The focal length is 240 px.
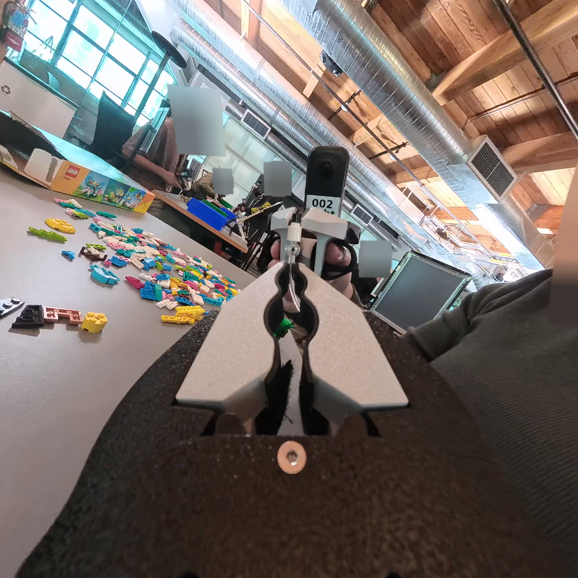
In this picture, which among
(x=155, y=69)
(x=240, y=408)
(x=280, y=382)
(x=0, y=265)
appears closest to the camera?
(x=240, y=408)

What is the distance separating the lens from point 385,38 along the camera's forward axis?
85.69 inches

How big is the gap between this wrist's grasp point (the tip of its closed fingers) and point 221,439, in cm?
11.1

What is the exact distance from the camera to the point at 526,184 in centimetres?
345.9

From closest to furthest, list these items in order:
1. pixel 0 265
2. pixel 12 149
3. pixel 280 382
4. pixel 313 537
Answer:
pixel 313 537 < pixel 0 265 < pixel 280 382 < pixel 12 149

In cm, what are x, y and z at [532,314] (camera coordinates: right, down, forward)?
(26.8, 2.8, 26.6)

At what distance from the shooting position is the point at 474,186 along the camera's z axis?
109.22 inches

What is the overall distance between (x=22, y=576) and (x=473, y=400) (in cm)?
29.1

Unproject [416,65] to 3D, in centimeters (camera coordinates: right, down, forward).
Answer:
(151.9, -267.4, 289.7)

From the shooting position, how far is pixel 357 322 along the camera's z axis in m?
0.090

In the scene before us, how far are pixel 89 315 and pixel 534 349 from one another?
0.409 metres

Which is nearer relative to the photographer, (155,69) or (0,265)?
(0,265)

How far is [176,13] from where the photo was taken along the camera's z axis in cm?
403.0

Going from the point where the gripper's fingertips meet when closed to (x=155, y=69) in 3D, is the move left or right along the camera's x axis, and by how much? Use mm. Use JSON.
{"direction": "left", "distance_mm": 2596}

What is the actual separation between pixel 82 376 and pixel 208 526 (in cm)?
18.3

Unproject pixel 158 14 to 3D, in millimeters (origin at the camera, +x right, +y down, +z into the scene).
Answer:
(-1998, -4215, 3720)

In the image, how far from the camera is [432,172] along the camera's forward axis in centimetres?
417.0

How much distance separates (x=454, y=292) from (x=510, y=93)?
3.162 meters

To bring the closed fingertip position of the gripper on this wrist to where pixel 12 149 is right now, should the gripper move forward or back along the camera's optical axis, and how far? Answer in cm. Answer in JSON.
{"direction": "forward", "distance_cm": 28.0}

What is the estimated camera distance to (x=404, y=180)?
4888 millimetres

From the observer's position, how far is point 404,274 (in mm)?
1028

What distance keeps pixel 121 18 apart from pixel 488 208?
235.55 inches

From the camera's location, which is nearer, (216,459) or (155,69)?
(216,459)

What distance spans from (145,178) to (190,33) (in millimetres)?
4316

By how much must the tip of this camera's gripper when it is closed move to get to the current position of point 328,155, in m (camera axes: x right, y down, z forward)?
(0.042, -0.126, 0.104)

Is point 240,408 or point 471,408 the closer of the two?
point 240,408

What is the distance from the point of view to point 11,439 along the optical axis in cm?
11.9
